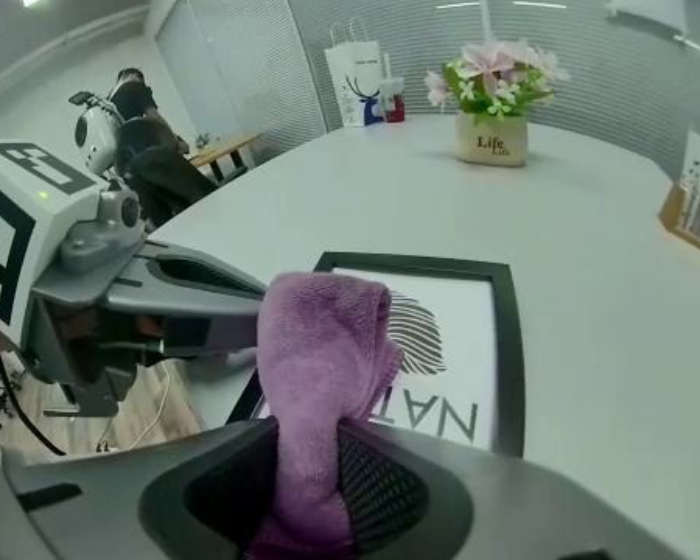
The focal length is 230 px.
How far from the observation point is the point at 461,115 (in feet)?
1.096

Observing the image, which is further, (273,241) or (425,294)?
(273,241)

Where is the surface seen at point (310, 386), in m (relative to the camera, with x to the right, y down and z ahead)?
(-0.017, 0.049, 0.099)

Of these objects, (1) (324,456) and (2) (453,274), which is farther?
(2) (453,274)

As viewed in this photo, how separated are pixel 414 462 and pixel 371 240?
0.198m

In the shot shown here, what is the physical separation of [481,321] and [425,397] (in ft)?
0.206

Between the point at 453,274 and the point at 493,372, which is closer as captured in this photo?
the point at 493,372

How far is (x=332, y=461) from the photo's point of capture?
0.284 feet

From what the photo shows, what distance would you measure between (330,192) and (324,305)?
26.9cm

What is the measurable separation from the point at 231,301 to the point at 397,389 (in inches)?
3.99

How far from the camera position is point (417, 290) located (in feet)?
0.559

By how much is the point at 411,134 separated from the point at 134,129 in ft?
2.656

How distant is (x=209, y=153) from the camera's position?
1.557 meters

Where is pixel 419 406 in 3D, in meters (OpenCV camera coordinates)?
(0.038, 0.064, 0.111)

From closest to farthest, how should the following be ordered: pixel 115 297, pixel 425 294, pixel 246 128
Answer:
1. pixel 115 297
2. pixel 425 294
3. pixel 246 128

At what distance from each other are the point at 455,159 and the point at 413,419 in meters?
0.415

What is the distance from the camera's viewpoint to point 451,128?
57.8cm

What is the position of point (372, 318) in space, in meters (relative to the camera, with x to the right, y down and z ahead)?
(0.012, 0.020, 0.126)

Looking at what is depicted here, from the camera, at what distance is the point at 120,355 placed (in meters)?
0.087

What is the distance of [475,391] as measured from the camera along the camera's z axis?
112 mm

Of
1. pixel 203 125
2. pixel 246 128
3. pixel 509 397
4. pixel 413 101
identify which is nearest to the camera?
pixel 509 397

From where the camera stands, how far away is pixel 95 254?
0.224ft

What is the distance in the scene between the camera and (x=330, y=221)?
27.6 centimetres
